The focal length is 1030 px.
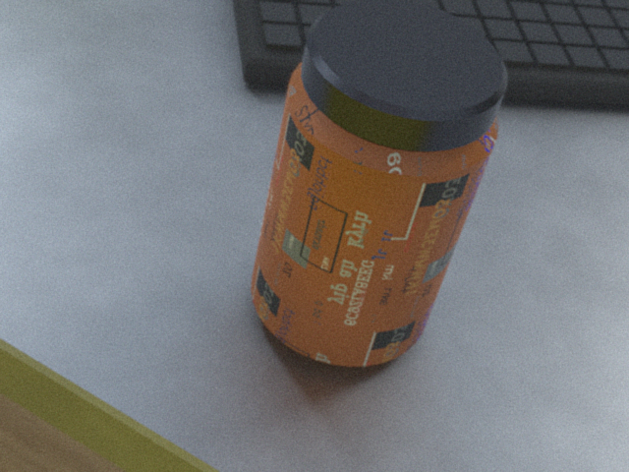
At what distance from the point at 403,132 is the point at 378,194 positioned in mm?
22

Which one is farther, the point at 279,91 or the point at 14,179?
the point at 279,91

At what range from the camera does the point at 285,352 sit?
0.36 m

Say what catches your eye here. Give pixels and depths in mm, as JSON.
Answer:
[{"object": "jar", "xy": [373, 177], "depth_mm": 297}]

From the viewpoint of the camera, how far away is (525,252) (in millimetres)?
423

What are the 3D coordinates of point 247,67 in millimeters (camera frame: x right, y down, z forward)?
(-30, -76, 464)

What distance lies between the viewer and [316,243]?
32.2 cm

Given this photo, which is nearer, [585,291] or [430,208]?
[430,208]

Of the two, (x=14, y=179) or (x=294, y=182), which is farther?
(x=14, y=179)

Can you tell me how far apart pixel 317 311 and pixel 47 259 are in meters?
0.10

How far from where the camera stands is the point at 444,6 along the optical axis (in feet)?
1.70

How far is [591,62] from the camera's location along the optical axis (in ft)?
1.66

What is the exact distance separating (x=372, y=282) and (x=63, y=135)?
0.545 feet

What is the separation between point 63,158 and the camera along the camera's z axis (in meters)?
0.41

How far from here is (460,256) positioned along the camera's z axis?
1.359 feet

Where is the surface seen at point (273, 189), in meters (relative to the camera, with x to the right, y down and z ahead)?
(-0.013, -0.015, 0.334)

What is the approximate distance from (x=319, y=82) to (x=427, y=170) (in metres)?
0.04

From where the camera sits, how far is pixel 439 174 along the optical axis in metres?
0.30
